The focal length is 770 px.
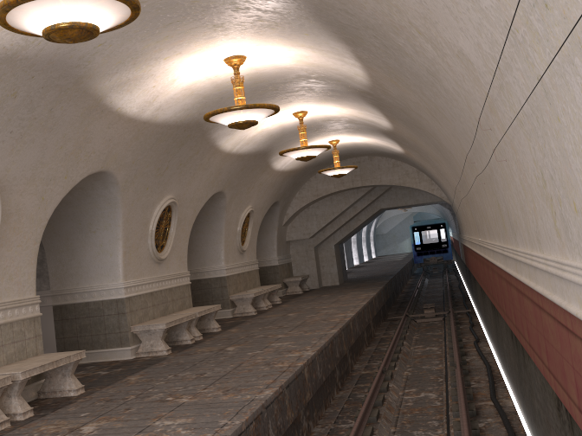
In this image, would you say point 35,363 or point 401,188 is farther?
point 401,188

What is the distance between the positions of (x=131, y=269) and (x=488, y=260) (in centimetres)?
563

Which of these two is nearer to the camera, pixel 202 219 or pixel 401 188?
pixel 202 219

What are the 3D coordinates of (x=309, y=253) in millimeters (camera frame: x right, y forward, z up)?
(613, 26028, -1175)

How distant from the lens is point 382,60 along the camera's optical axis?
8122 mm

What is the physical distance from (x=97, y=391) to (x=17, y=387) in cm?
144

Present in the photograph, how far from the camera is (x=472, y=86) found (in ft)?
16.6

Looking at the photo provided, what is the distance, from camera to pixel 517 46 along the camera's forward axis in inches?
125

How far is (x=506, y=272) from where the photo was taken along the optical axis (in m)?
8.00

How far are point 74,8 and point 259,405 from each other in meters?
4.15

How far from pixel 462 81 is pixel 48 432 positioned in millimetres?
4877

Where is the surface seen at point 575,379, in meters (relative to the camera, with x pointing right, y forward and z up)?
(1.50, 4.23, -0.85)

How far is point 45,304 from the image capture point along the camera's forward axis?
12.4 m

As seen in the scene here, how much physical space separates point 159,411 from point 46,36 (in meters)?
4.01

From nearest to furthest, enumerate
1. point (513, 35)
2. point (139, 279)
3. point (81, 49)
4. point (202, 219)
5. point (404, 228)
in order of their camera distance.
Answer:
point (513, 35) → point (81, 49) → point (139, 279) → point (202, 219) → point (404, 228)

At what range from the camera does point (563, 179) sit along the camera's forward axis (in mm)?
3366

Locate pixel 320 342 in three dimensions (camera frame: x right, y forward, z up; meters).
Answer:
(0.43, 11.63, -1.86)

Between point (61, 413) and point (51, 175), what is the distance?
117 inches

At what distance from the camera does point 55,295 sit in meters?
12.4

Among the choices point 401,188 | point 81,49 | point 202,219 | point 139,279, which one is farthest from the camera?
point 401,188

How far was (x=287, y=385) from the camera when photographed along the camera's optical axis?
8660 millimetres

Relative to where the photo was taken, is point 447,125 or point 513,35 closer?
point 513,35

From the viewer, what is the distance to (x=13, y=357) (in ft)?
29.0
